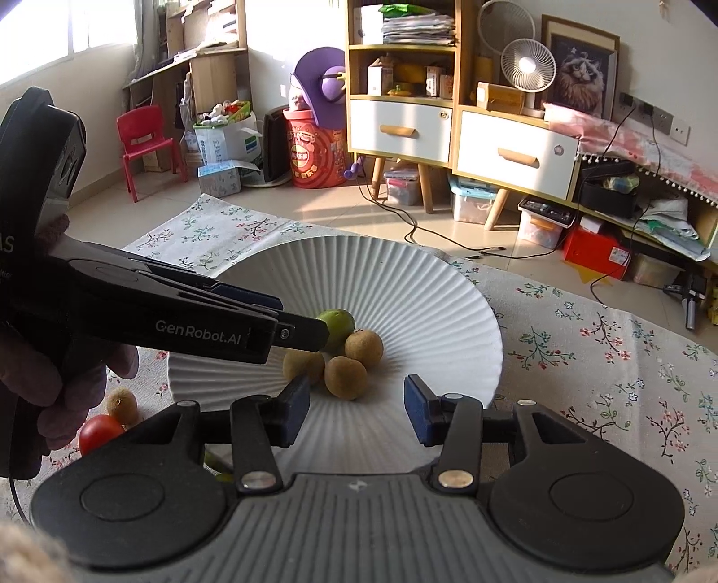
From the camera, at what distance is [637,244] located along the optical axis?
72.5cm

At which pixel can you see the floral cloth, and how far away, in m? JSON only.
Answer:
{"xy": [605, 358], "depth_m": 0.211}

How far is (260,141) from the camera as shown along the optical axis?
56.39 inches

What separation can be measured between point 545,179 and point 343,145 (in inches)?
31.27

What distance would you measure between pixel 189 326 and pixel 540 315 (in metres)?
0.259

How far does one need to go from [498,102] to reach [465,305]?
33.46 inches

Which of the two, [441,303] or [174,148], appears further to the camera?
[174,148]

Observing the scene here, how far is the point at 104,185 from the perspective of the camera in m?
1.693

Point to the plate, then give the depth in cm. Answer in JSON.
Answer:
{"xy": [404, 278], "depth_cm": 25.1}

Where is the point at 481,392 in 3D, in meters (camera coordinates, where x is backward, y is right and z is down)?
(-0.160, 0.065, 0.045)

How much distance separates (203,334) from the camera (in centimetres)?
10.3

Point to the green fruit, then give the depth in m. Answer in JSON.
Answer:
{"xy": [338, 321], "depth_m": 0.217}

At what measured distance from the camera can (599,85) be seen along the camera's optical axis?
68.6cm

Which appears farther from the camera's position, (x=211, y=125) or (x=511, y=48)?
(x=211, y=125)

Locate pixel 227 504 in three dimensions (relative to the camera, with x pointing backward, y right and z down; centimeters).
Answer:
(-4.6, -2.2, 3.4)

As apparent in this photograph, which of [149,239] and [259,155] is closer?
[149,239]

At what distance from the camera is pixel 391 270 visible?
0.258 m

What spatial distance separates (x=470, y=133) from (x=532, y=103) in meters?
0.263

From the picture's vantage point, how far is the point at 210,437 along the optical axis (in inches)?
3.31

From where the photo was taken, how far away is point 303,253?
0.879 ft

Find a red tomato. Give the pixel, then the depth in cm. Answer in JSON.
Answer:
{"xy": [101, 433], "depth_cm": 14.7}
